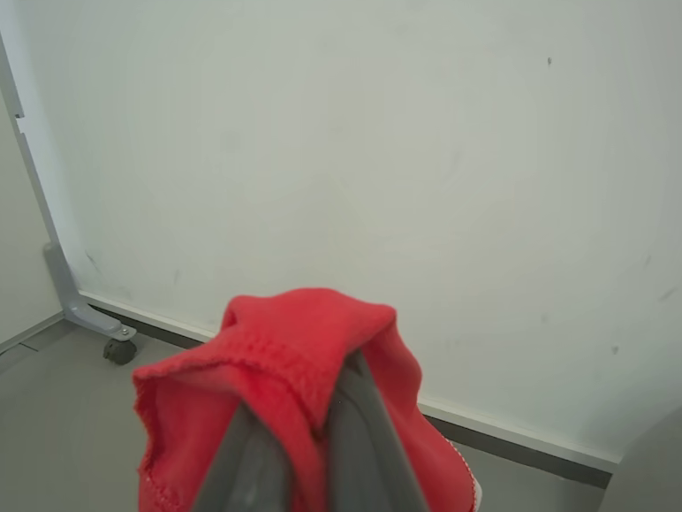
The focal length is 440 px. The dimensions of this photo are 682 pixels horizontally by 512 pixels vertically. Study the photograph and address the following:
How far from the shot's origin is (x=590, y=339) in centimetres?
55.6

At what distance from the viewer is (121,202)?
843mm

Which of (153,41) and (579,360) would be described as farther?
(153,41)

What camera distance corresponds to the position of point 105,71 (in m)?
0.73

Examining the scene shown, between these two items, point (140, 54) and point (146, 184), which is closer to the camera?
point (140, 54)

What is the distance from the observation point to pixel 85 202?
888 mm

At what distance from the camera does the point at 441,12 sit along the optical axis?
1.625 feet

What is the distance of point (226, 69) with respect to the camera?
637 millimetres

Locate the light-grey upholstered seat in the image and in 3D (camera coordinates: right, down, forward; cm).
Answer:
(681, 483), at (29.6, 19.5, 34.6)

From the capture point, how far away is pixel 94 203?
2.875ft

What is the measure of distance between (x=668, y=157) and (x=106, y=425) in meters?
0.93

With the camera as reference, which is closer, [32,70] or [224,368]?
[224,368]

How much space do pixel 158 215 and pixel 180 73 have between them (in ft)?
0.87

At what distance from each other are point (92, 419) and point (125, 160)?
48.9 centimetres

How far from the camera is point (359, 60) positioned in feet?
1.81

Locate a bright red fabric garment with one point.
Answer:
[276,342]

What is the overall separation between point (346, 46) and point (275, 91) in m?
0.12

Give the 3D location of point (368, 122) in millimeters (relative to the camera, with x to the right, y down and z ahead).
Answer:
(37, -174, 578)

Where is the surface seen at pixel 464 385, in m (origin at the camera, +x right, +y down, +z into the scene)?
(0.197, 0.206, 0.666)
